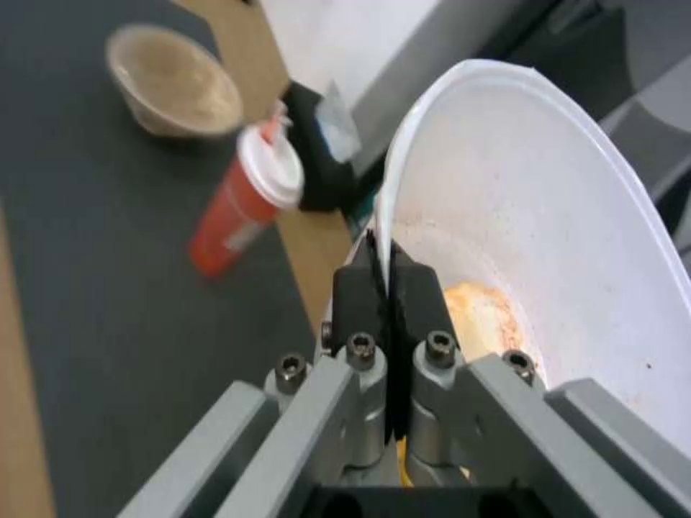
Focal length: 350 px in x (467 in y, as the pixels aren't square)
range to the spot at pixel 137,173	0.502 m.
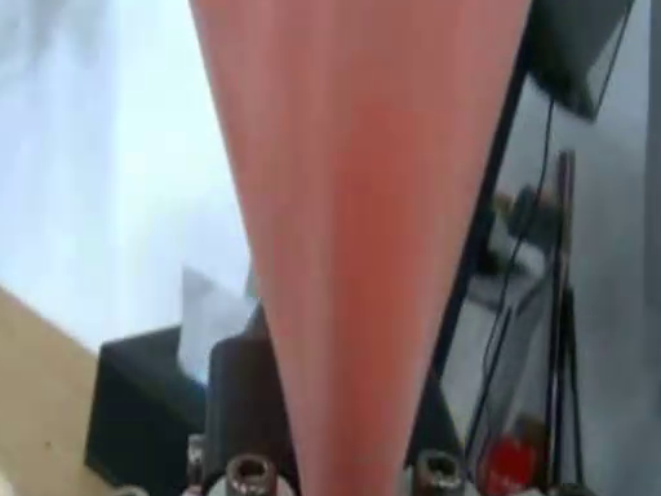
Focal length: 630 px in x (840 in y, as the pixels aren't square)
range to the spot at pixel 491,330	1.568 m.
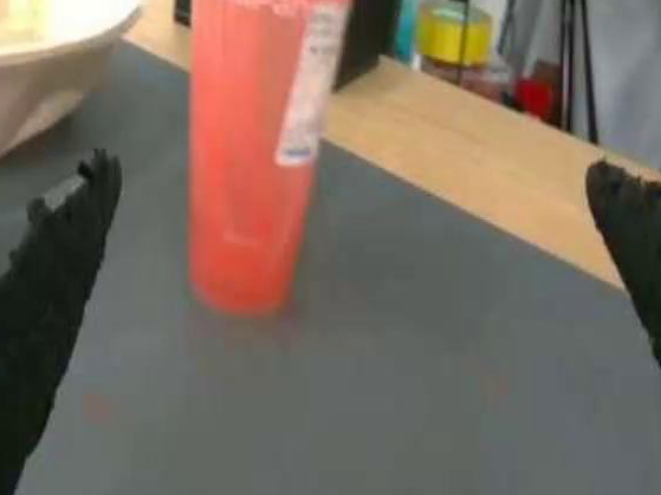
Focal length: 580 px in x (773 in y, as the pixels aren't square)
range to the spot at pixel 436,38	0.930 m.
